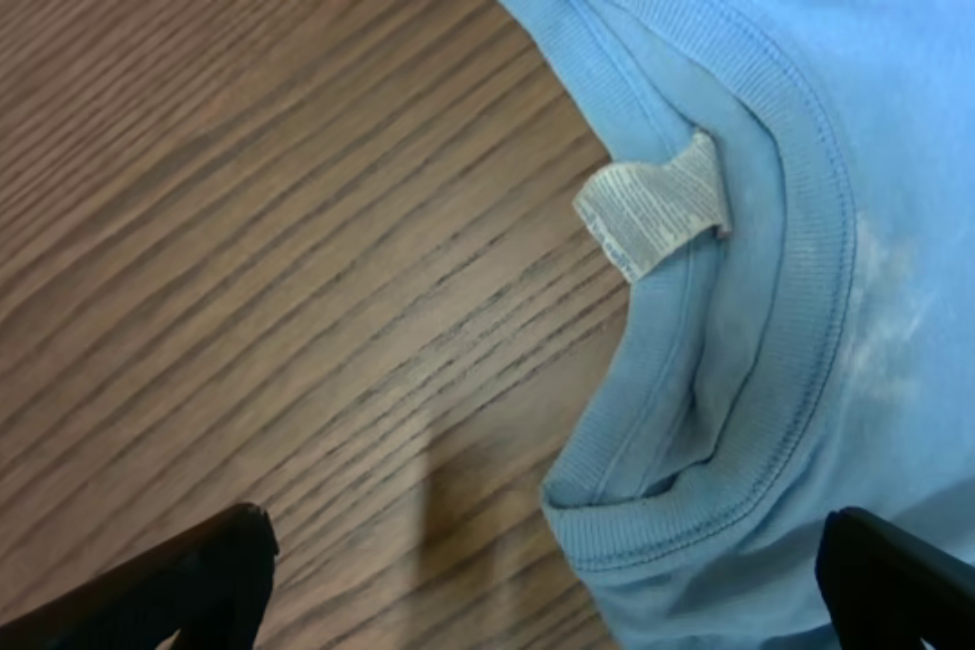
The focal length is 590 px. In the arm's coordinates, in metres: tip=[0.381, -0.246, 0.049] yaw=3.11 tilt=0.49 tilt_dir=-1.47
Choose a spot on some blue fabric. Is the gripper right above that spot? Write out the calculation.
Blue fabric: at (872, 354)
Where the gripper would land: (560, 473)
Gap right in the image ≈ 0.075 m
Gap up in the image ≈ 0.029 m
Image right, in the arm's axes = (cos(yaw), sin(yaw)) = (cos(3.11), sin(3.11)) = (-1.000, 0.032)
Image up, in the arm's axes = (-sin(yaw), cos(yaw)) = (-0.032, -1.000)
Move = gap right × image right + gap up × image up = 0.075 × (-1.000, 0.032) + 0.029 × (-0.032, -1.000) = (-0.076, -0.027) m
Goal = tip + move = (0.381, -0.246) + (-0.076, -0.027) = (0.305, -0.273) m
Length of the move = √((-0.076)² + (-0.027)²) = 0.081 m
Lined up (within 0.02 m)? 0.081 ≥ 0.02, so no
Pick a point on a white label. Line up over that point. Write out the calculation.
White label: at (649, 206)
Where the gripper would land: (560, 473)
Gap right in the image ≈ 0.022 m
Gap up in the image ≈ 0.066 m
Image right, in the arm's axes = (cos(yaw), sin(yaw)) = (cos(3.11), sin(3.11)) = (-1.000, 0.032)
Image up, in the arm's axes = (-sin(yaw), cos(yaw)) = (-0.032, -1.000)
Move = gap right × image right + gap up × image up = 0.022 × (-1.000, 0.032) + 0.066 × (-0.032, -1.000) = (-0.024, -0.065) m
Goal = tip + move = (0.381, -0.246) + (-0.024, -0.065) = (0.357, -0.311) m
Length of the move = √((-0.024)² + (-0.065)²) = 0.069 m
Lined up before the move (within 0.02 m)? 0.069 ≥ 0.02, so no
